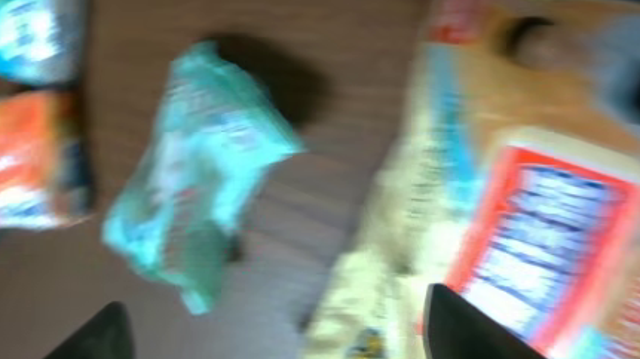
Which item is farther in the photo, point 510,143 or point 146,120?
point 146,120

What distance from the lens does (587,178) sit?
0.507 ft

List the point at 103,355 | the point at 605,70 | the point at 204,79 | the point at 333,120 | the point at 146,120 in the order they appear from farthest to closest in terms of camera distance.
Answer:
the point at 146,120
the point at 333,120
the point at 204,79
the point at 605,70
the point at 103,355

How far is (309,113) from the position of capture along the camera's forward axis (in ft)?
0.745

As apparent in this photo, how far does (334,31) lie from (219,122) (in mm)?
68

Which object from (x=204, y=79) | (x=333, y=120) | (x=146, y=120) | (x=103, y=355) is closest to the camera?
(x=103, y=355)

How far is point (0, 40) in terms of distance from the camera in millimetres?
223

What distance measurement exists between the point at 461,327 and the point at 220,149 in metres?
0.146

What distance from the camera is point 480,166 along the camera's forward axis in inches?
6.39

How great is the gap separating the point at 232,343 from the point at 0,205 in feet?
0.472

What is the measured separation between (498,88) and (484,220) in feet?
0.140

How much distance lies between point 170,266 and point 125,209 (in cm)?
3.4

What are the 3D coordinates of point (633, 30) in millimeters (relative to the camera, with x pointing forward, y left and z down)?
(150, -91, -44)

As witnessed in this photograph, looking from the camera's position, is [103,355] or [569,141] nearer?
[103,355]

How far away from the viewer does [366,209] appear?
0.749 ft

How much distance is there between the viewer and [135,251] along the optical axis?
8.53 inches

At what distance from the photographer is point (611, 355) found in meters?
0.170

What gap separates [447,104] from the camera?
0.539 ft

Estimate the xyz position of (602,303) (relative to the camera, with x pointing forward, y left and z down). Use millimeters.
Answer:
(164, -88, 39)

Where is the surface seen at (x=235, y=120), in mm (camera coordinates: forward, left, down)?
(198, 36, -25)

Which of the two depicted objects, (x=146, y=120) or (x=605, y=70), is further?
(x=146, y=120)

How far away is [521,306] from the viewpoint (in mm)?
168

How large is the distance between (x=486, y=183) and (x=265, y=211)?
4.45 inches
